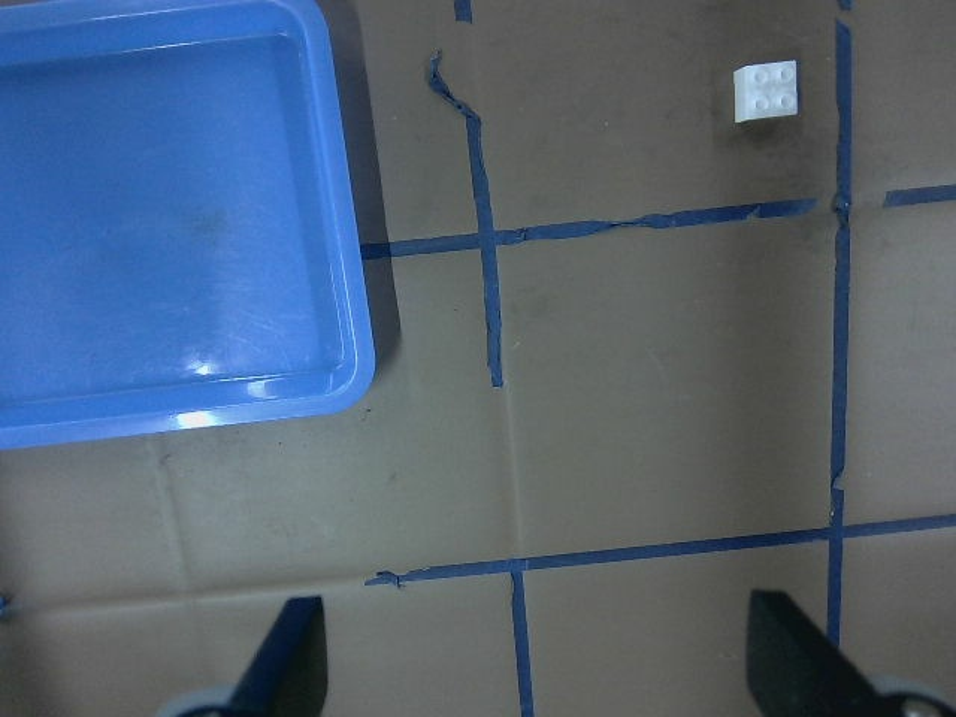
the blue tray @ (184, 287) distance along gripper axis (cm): 31.5
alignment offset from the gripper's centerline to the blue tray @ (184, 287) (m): 0.212 to the left, 0.071 up
